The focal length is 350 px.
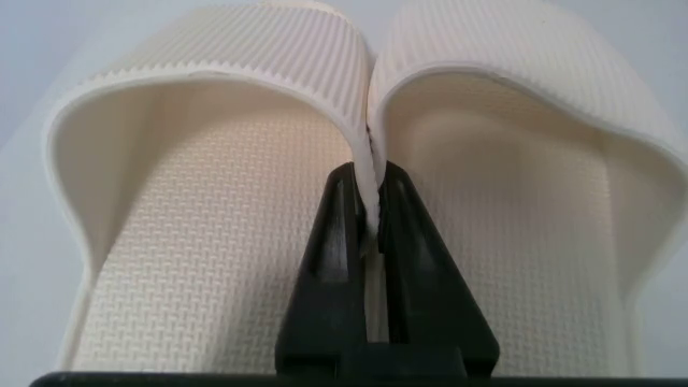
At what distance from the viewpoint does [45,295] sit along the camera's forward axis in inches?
5.94

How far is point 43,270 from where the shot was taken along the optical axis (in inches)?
6.25

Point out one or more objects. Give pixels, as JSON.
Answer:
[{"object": "slippers", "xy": [216, 269]}]

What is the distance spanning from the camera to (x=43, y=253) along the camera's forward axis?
163 millimetres
